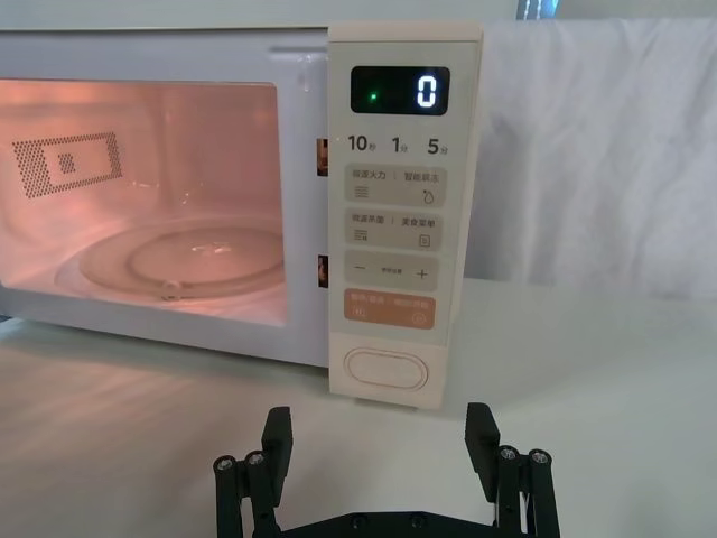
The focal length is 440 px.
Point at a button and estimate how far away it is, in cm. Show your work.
Position in the image: (383, 368)
Edges: (344, 363), (427, 373)
Apparent size = √((427 − 344)² + (373 − 363)²) = 84 px
Physical size ≈ 5.7 cm
Depth = focal length × physical size / apparent size = 440 × 5.7 / 84 = 29.9 cm
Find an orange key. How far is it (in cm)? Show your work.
Position in the image: (389, 308)
Edges: (344, 303), (434, 314)
Apparent size = √((434 − 344)² + (314 − 303)²) = 91 px
Physical size ≈ 5.8 cm
Depth = focal length × physical size / apparent size = 440 × 5.8 / 91 = 28.0 cm
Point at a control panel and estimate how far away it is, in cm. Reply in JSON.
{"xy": [402, 214], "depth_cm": 25.9}
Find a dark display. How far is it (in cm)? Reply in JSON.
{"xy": [400, 91], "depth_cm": 23.4}
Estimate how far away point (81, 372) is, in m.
0.356
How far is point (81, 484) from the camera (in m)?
0.259
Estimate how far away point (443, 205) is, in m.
0.252
